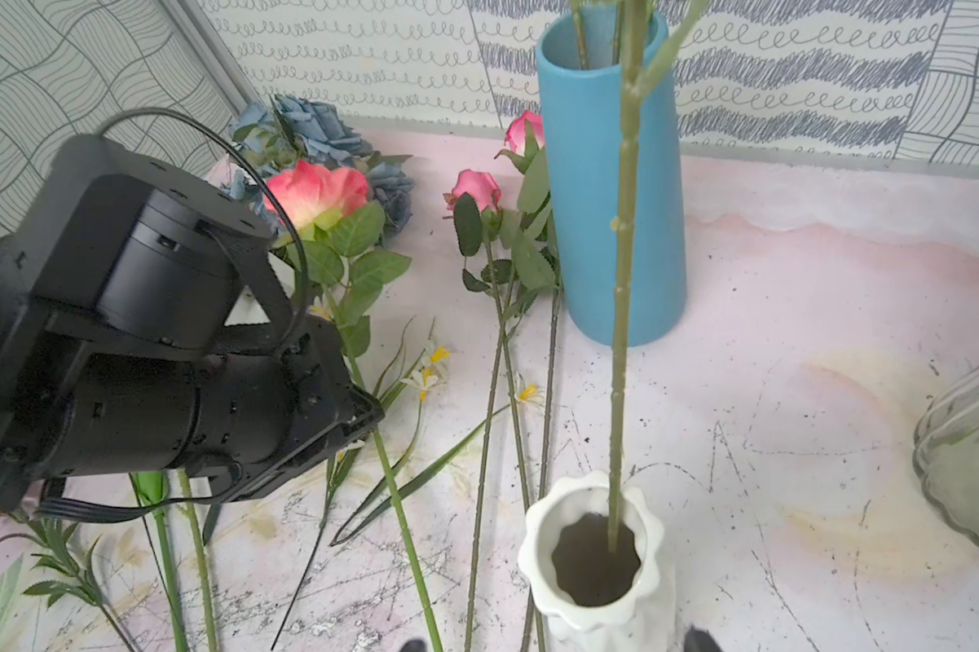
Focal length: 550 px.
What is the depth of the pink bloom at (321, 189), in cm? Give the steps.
True span ≈ 5.2 cm
Edge pixels: (285, 212), (355, 169)
Span in the image = sqrt((355 - 285)^2 + (212 - 169)^2) = 82 px
Distance from the camera = focal length * true span / span in the image = 550 * 5.2 / 82 = 34.9 cm
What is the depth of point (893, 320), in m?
0.41
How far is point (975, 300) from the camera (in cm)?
40.9
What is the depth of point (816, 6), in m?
0.44
